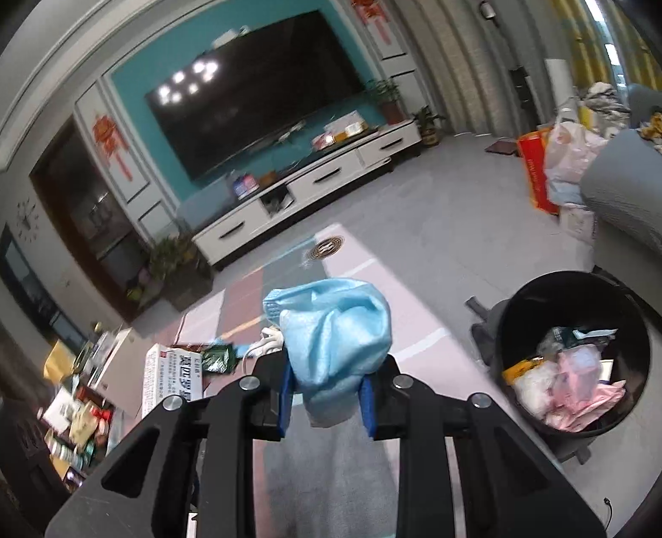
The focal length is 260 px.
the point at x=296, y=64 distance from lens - 166.0 centimeters
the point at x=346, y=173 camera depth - 194.8 centimeters
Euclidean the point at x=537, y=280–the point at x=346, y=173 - 185.4 centimeters
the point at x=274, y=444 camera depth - 26.3 centimeters
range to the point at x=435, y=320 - 31.0 centimeters
